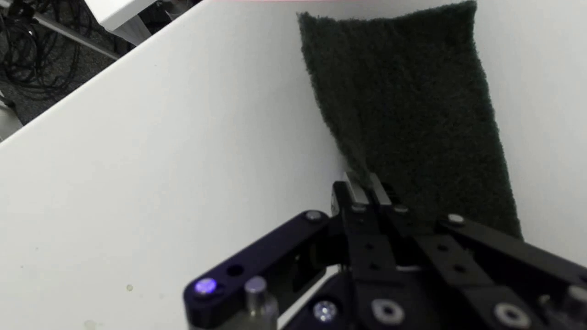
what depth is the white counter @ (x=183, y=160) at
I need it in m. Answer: About 0.205 m
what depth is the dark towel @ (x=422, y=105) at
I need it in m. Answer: About 0.181 m
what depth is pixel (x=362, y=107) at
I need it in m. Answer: About 0.179 m
